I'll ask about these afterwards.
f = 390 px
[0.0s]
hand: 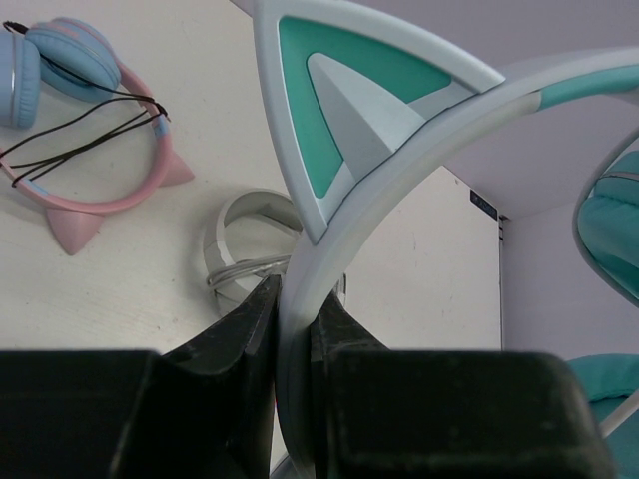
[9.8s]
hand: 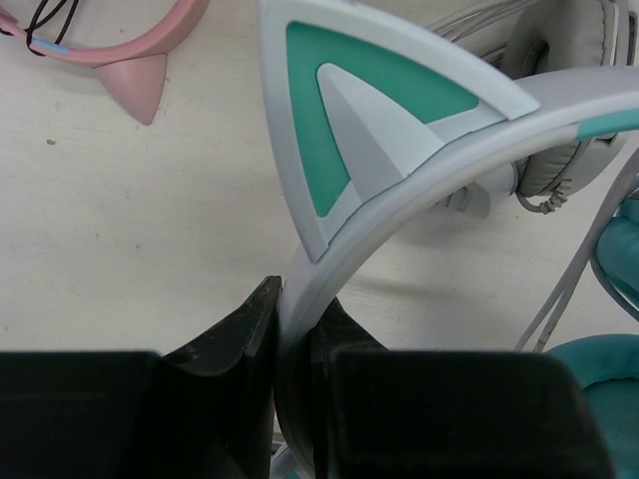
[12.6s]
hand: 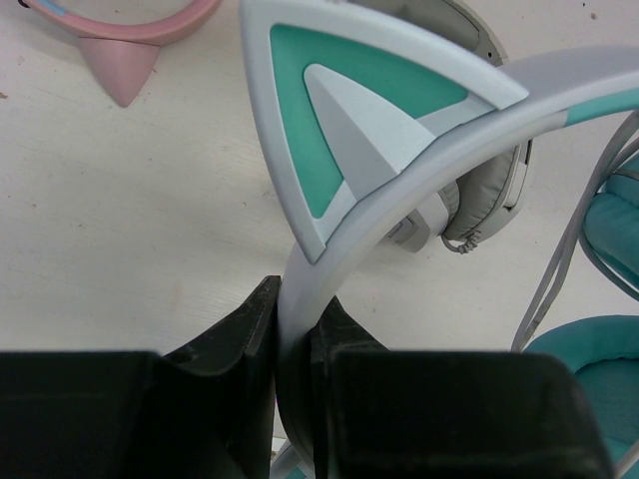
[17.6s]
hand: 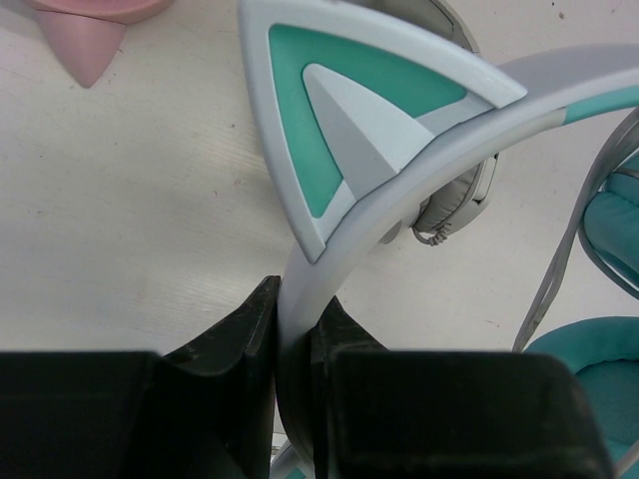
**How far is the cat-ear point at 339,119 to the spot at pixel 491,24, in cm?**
roughly 39.4 cm

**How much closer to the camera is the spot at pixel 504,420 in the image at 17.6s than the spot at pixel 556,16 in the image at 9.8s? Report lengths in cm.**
16.8 cm

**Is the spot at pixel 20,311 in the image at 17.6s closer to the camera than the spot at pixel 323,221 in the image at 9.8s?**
nope

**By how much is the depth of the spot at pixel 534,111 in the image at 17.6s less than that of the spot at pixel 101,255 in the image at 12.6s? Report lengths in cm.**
23.1 cm

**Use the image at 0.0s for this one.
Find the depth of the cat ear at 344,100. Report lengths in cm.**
roughly 8.1 cm

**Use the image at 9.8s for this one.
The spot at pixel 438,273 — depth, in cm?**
roughly 30.5 cm

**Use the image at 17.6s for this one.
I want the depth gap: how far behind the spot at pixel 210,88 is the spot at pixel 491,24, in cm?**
roughly 7.1 cm

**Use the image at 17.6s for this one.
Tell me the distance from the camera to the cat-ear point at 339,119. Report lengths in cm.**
roughly 7.4 cm

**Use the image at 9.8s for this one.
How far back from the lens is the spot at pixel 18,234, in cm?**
roughly 31.8 cm

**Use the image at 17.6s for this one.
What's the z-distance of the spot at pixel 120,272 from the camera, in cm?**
roughly 30.2 cm

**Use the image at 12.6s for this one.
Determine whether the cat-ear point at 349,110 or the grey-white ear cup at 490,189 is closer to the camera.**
the cat-ear point

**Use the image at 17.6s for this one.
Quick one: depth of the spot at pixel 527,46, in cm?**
roughly 39.2 cm

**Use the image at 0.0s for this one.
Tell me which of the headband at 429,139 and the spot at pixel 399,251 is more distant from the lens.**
the spot at pixel 399,251

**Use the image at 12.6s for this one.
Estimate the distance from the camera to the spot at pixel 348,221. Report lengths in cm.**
roughly 8.3 cm

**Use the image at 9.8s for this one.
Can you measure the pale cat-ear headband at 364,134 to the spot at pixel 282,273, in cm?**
roughly 24.0 cm

